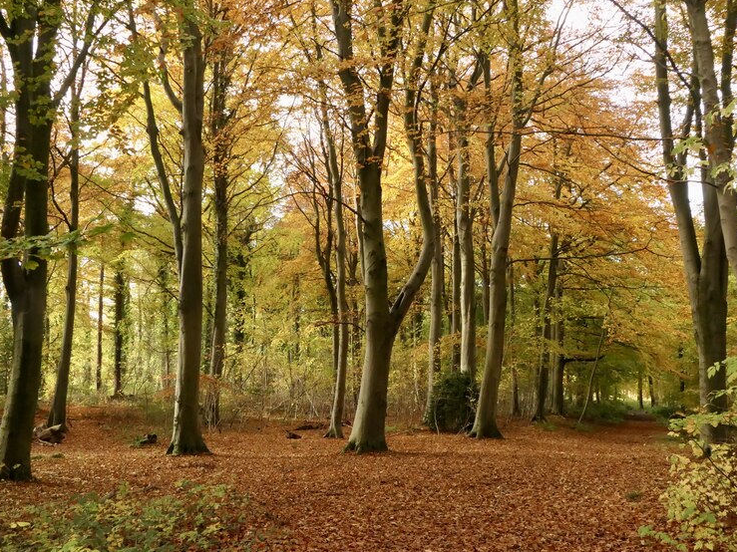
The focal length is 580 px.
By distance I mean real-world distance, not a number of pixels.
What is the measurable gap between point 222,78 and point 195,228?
5352mm

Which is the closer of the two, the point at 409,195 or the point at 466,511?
the point at 466,511

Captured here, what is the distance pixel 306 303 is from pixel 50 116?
53.0 feet

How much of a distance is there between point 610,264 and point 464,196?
18.4ft

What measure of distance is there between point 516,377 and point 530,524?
546 inches

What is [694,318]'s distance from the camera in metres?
8.60

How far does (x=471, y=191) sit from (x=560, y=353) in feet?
18.3

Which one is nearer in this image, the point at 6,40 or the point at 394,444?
the point at 6,40

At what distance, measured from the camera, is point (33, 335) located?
7.14 m

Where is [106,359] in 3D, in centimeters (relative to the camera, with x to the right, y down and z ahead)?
(-1722, 546, 3713)

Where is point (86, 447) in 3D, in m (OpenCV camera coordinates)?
(-5.82, 3.54, 11.62)

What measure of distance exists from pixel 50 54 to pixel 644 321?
16689 millimetres

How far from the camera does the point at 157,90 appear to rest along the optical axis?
14899mm

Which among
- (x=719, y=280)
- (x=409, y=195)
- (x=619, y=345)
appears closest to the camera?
(x=719, y=280)

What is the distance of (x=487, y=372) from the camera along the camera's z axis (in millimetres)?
12214

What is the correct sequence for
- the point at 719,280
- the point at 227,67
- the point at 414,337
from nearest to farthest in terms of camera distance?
the point at 719,280 → the point at 227,67 → the point at 414,337

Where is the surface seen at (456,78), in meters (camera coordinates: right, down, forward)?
(1.84, -4.19, 12.37)

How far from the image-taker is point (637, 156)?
11.7m

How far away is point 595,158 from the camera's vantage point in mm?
14475

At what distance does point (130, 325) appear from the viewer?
23.6 m

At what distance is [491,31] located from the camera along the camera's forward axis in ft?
32.2

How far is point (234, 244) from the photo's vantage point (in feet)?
68.8

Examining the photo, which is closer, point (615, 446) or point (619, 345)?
point (615, 446)
